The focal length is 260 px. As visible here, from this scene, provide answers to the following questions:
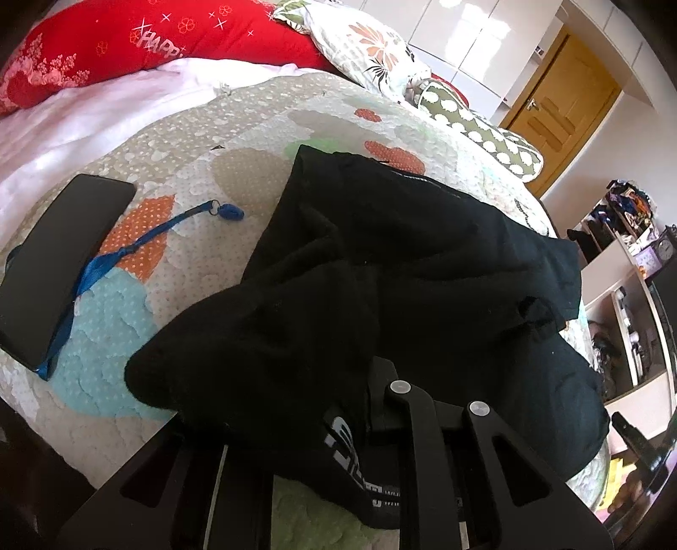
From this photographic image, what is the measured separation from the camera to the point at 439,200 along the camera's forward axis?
26.4cm

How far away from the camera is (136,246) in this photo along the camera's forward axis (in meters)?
0.132

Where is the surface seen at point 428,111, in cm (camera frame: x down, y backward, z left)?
(-42.3, -53.9, -23.9)

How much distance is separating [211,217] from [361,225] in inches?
4.38

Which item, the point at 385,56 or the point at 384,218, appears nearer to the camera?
the point at 384,218

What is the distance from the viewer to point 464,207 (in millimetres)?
278

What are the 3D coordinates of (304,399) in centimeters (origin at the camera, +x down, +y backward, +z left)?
(3.4, -6.7, 0.8)

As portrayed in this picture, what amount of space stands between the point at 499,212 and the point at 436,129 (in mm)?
278

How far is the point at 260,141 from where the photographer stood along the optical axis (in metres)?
0.244

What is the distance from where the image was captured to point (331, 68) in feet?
1.726

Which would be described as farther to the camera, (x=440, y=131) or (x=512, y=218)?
(x=440, y=131)

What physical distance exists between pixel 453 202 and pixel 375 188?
4.25 inches

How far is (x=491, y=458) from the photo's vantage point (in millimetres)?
44

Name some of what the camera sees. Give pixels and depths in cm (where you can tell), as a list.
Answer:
- patterned quilt (190, 140): 21.2 cm
- black phone (59, 262)
- black pants (405, 262): 18.6 cm
- blue lanyard (126, 253): 12.7 cm

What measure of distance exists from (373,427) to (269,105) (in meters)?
0.390

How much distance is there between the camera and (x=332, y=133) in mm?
303

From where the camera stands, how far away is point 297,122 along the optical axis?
0.296m

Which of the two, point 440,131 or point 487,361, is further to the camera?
point 440,131
